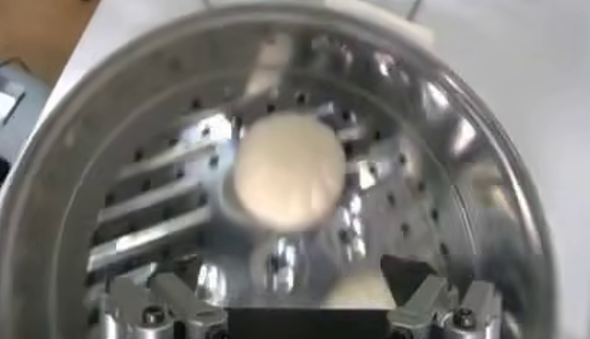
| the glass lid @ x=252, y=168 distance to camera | not in the image |
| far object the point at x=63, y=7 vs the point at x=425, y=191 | the point at x=63, y=7 |
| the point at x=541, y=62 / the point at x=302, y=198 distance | 41.3 cm |
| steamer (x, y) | x=63, y=175 |
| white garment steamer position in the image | white garment steamer not visible |
